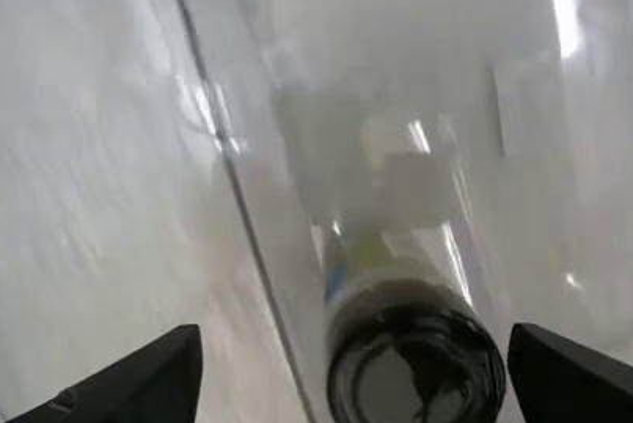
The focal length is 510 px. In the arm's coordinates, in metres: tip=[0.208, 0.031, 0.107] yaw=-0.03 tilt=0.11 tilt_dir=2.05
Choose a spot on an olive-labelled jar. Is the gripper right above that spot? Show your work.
Olive-labelled jar: at (418, 378)
Going straight down, the gripper lands at: (366, 325)
Offset right in the image ≈ 0.013 m
Offset up in the image ≈ -0.011 m
Image right, in the arm's axes = (cos(yaw), sin(yaw)) = (cos(-0.03), sin(-0.03)) = (1.000, -0.030)
Image up, in the arm's axes = (-sin(yaw), cos(yaw)) = (0.030, 1.000)
Move = offset right × image right + offset up × image up = 0.013 × (1.000, -0.030) + (-0.011) × (0.030, 1.000) = (0.013, -0.011) m
Target = tip + move = (0.208, 0.031) + (0.013, -0.011) = (0.221, 0.020) m
Distance to move = √(0.013² + (-0.011)²) = 0.017 m
Lined up (within 0.02 m)? 0.017 < 0.02, so yes
